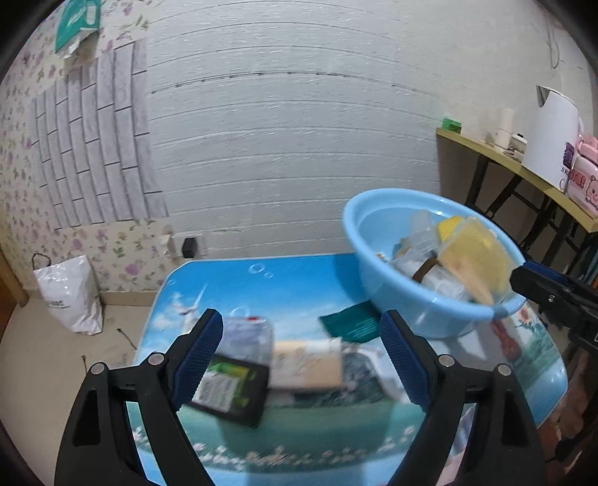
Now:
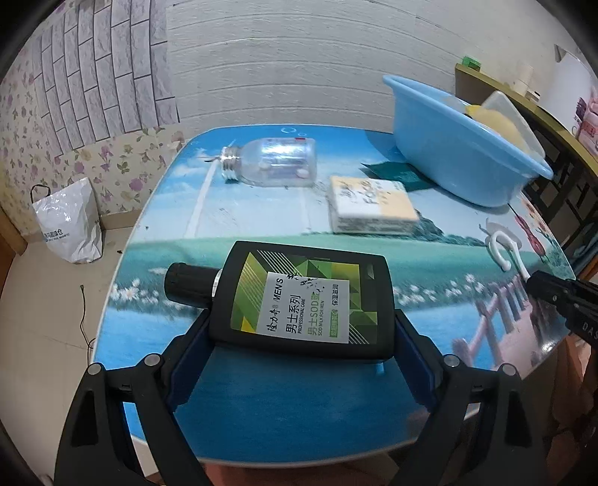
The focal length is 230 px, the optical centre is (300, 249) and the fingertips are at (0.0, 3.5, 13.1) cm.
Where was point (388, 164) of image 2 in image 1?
[347, 312]
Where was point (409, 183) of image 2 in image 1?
[362, 336]
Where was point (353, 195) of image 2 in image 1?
[284, 367]
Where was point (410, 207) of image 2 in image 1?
[336, 374]
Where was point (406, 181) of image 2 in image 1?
[359, 335]
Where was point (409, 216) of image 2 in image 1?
[333, 383]
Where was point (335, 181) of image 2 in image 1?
[275, 352]
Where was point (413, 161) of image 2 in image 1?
[374, 299]
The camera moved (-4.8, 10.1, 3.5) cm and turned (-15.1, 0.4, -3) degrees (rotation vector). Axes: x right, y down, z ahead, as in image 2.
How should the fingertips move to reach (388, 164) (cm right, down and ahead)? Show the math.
In image 1: (347, 312)
Lens distortion: too large to triangulate
Estimated depth ≈ 22.4 cm
Right of the camera ≈ 9.6 cm
Down from the camera ≈ -9.3 cm
From the fingertips = (right, down, depth) − fingertips = (9.6, -9.3, 22.4) − (0.0, 3.5, 13.1) = (9.6, -12.8, 9.3) cm
Between the fingers? no
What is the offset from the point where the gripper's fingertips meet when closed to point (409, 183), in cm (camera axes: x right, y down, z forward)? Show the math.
In image 1: (362, 336)
Lens distortion: too large to triangulate
Estimated depth ≈ 20.3 cm
Right of the camera ≈ 10.9 cm
Down from the camera ≈ -6.6 cm
From the fingertips = (right, down, depth) − fingertips = (10.9, -6.6, 20.3) − (0.0, 3.5, 13.1) = (10.9, -10.1, 7.2) cm
Between the fingers? no
